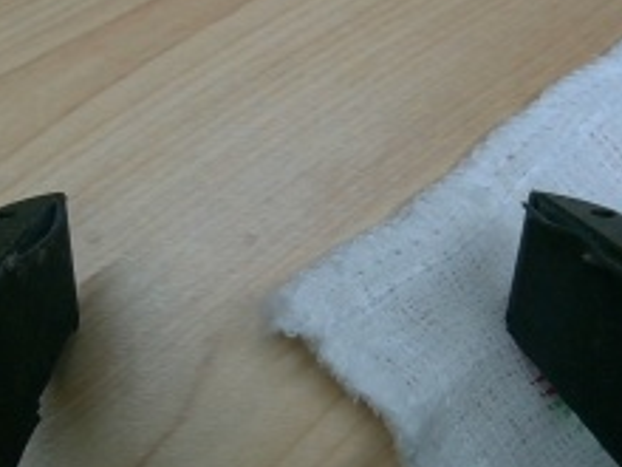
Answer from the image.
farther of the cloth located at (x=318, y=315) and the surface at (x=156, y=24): the surface at (x=156, y=24)
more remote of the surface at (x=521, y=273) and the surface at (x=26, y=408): the surface at (x=521, y=273)
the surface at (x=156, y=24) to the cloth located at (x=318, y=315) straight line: 7 centimetres
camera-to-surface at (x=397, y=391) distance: 10 centimetres
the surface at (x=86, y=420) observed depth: 9 centimetres
